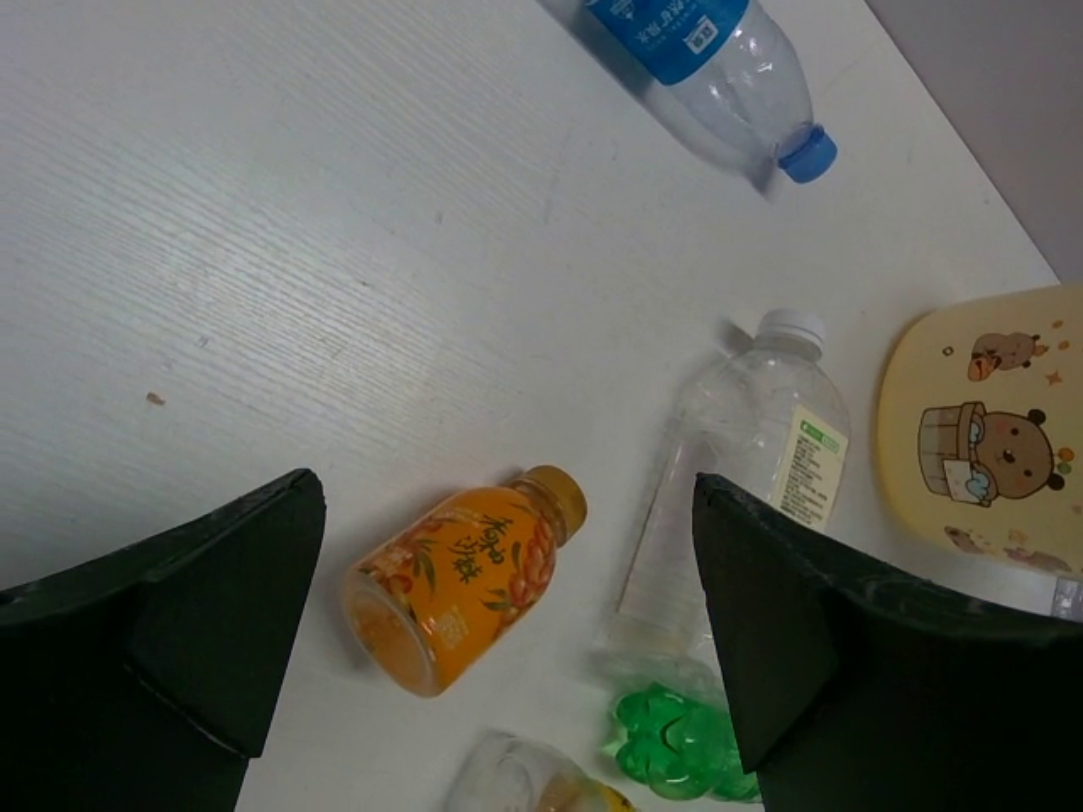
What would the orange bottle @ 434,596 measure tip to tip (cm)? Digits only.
12.3

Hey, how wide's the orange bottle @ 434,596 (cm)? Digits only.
5.8

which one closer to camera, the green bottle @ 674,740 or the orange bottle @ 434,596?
orange bottle

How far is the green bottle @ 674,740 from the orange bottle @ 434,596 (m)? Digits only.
0.190

